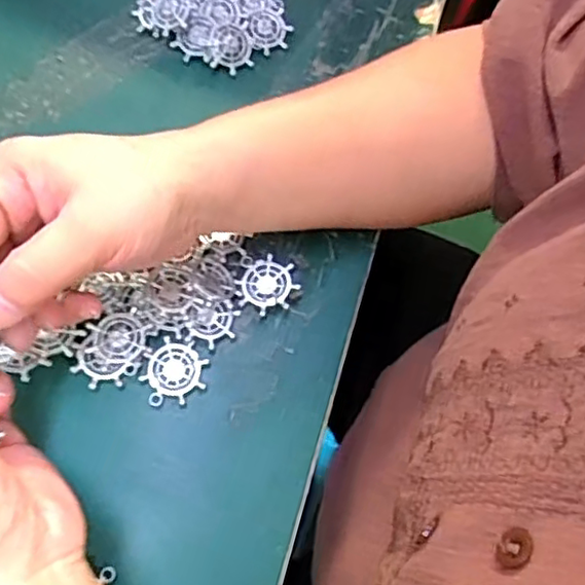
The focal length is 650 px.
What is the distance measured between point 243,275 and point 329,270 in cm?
4.6

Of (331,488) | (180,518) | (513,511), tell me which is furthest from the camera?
(331,488)

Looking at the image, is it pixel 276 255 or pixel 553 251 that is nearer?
pixel 553 251

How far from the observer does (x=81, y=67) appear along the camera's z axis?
0.372 metres

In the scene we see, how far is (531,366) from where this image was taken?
0.235m

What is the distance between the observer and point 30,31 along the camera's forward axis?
37.5cm

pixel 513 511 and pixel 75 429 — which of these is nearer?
pixel 513 511

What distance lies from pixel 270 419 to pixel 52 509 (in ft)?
0.381

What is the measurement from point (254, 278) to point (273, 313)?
0.021 m

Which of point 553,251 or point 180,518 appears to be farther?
point 180,518

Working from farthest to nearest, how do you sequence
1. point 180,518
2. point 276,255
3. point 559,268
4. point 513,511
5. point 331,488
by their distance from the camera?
point 331,488
point 276,255
point 180,518
point 559,268
point 513,511

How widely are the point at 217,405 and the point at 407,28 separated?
0.868 ft

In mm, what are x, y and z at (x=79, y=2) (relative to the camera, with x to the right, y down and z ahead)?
(-129, -176, 388)

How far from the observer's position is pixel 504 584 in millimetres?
200

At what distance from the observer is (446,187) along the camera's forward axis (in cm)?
32.6

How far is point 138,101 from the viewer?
36.9 cm

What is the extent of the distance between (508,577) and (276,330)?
0.167 metres

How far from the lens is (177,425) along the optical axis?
31.1 centimetres

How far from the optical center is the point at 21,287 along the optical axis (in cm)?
23.3

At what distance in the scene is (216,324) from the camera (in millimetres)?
327

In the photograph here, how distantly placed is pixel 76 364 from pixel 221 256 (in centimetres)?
9.0

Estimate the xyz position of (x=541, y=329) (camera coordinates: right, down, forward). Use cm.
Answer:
(8.9, 1.3, 23.8)

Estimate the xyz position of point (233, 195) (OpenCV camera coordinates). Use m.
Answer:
(-0.026, -0.042, 0.284)
